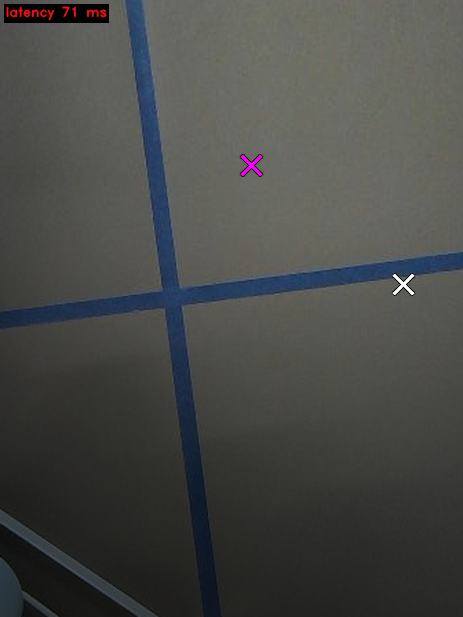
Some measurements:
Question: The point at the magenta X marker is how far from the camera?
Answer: ~37.5 centimeters

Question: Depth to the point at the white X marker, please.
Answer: ~37.3 centimeters

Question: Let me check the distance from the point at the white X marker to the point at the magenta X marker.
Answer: ~11.0 centimeters

